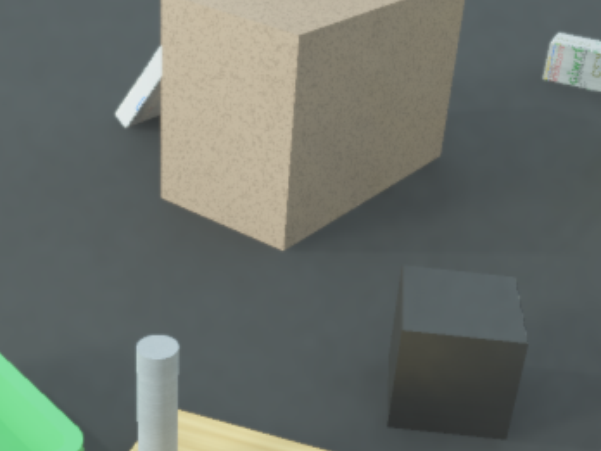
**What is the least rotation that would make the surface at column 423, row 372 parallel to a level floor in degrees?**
90

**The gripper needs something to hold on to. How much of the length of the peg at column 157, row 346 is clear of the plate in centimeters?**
4.6

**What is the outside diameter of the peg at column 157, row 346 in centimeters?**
1.0

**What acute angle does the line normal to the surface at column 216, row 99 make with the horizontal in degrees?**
0

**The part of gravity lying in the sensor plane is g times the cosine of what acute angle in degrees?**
28

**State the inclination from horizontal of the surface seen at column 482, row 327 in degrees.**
0

